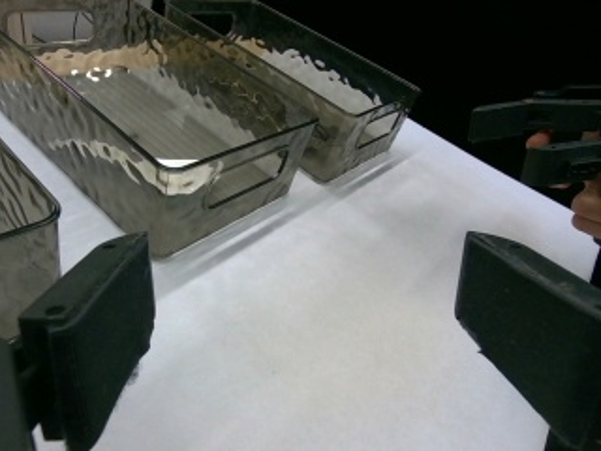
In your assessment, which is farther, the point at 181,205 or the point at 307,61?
the point at 307,61

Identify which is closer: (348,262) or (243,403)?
(243,403)

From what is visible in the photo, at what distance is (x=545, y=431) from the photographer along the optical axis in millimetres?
267

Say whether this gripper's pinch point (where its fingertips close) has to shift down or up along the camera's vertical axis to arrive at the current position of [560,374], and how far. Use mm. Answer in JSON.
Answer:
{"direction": "down", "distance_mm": 18}

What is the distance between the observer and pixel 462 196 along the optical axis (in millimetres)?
473

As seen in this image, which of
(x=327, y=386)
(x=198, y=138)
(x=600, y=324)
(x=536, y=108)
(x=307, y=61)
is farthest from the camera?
(x=307, y=61)

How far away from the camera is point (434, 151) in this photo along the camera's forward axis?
545 mm

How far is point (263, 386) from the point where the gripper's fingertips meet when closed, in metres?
0.142

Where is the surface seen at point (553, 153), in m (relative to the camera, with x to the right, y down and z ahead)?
(0.139, -0.040, 0.233)

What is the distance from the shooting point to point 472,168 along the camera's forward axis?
21.37 inches

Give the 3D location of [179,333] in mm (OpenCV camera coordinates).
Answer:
(-71, 63, 233)

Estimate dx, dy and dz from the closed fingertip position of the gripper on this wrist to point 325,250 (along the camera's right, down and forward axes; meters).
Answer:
(0.018, 0.013, 0.215)

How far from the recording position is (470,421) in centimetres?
25.4

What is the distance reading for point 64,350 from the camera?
0.058m

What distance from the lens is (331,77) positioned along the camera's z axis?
51.4cm

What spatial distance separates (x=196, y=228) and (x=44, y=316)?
218mm

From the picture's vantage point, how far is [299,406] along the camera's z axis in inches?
8.87

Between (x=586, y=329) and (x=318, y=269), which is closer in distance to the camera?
(x=586, y=329)

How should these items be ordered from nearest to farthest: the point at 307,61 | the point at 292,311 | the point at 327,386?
the point at 327,386, the point at 292,311, the point at 307,61

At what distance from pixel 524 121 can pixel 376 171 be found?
0.542 ft

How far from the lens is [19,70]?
27.4 cm

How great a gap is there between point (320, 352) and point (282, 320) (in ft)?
0.102

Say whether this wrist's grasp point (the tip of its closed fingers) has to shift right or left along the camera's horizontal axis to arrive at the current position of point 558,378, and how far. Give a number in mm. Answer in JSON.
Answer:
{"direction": "right", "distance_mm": 43}

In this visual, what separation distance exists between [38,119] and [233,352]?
0.728ft

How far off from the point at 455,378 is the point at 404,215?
17.1cm

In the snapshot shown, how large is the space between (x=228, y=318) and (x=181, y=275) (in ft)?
0.143

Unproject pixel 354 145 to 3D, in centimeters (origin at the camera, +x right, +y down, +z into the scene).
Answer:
(5.0, -7.5, 39.0)
